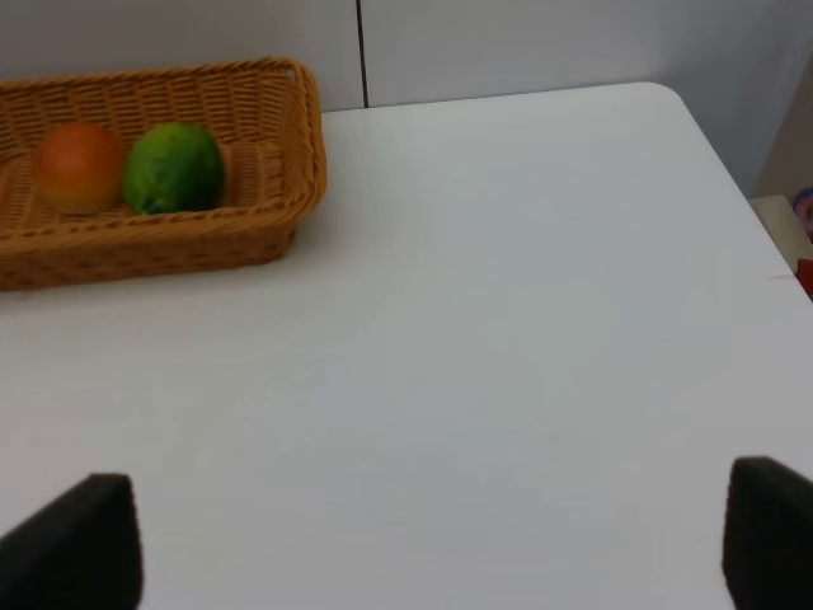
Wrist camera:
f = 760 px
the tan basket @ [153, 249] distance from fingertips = 40.7cm
